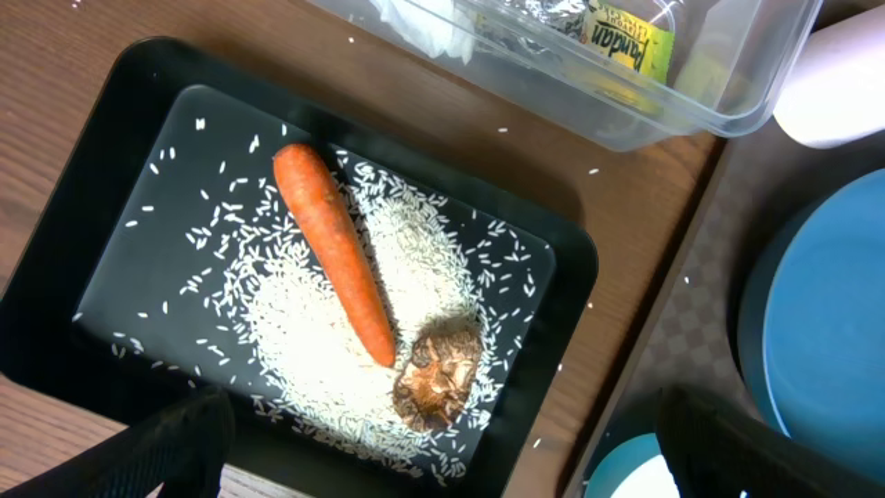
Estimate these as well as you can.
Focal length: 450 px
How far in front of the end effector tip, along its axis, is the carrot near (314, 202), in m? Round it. approximately 0.16 metres
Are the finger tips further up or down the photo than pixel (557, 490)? up
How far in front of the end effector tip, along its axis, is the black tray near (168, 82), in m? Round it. approximately 0.20 metres
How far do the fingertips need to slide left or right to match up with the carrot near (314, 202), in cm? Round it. 7 centimetres to the left
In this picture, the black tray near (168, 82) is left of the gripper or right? left
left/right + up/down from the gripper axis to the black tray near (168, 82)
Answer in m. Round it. 0.16 metres to the left, then 0.05 metres up
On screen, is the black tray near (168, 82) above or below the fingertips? above
